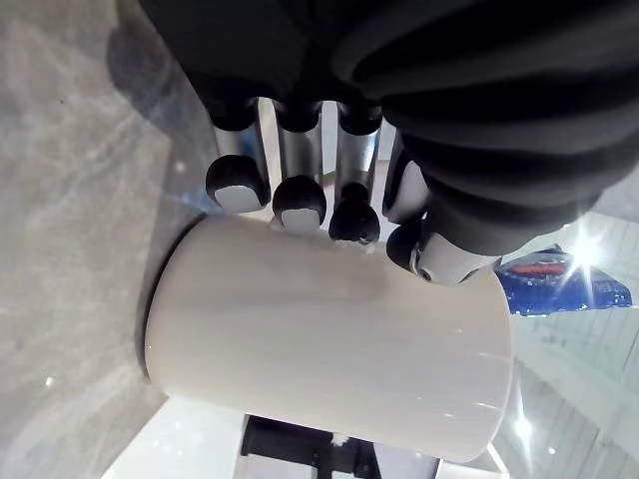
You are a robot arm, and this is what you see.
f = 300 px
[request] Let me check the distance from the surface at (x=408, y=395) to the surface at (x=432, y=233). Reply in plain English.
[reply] The vector from the surface at (x=408, y=395) to the surface at (x=432, y=233) has a length of 0.075 m.
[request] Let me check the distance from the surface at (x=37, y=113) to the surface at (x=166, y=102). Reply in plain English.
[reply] The vector from the surface at (x=37, y=113) to the surface at (x=166, y=102) has a length of 0.045 m.
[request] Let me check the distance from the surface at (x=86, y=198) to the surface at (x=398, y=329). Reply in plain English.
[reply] The vector from the surface at (x=86, y=198) to the surface at (x=398, y=329) has a length of 0.116 m.
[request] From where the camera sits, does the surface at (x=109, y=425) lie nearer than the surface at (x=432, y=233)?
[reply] no
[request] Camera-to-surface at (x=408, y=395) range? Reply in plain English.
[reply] The surface at (x=408, y=395) sits 0.120 m from the camera.
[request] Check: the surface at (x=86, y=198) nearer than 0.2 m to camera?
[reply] yes
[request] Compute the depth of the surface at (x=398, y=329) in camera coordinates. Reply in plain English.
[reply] The surface at (x=398, y=329) lies at roughly 0.123 m from the camera.
